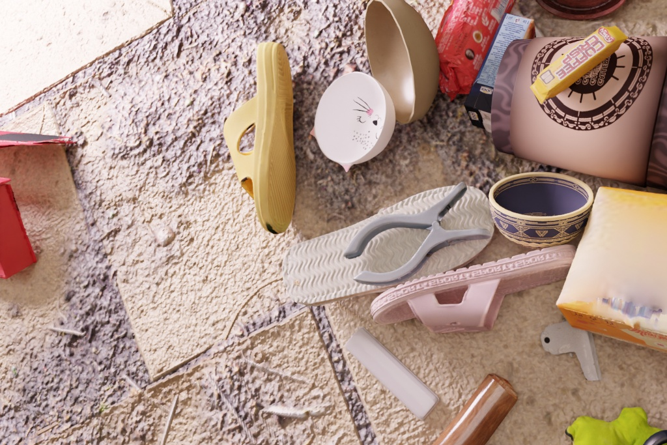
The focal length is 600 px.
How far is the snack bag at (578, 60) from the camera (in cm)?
57.9
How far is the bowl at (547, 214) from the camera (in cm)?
67.3
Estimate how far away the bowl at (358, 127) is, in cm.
76.2
